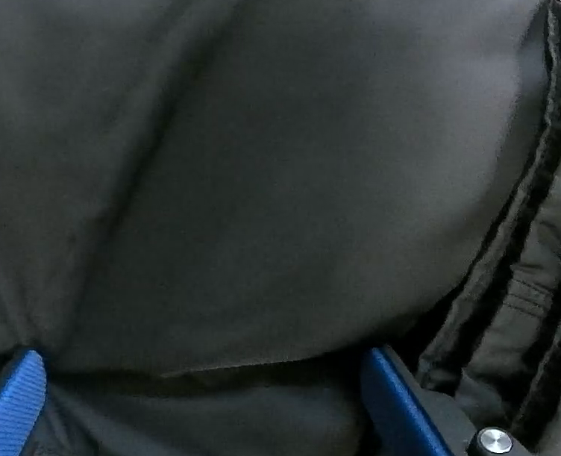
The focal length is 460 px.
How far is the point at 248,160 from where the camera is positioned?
0.121m

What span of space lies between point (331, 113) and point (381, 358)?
0.065m

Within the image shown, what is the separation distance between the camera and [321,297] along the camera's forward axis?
121mm

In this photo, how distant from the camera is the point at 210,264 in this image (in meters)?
0.121

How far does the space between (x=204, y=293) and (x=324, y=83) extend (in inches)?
2.53

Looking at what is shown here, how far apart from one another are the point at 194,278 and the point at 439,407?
2.78 inches

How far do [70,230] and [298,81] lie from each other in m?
0.076

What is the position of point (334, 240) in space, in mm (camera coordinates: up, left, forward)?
(-3, -14, 119)

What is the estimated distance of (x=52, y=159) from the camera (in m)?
0.115

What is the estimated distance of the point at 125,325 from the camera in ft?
0.404

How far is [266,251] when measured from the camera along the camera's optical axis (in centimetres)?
12.0

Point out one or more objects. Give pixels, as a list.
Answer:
- pants [54, 13]

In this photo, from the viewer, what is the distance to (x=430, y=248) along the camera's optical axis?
0.126 meters

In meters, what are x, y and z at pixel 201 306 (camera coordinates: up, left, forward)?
(-0.021, 0.021, 0.120)

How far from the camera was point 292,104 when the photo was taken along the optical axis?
0.119 meters
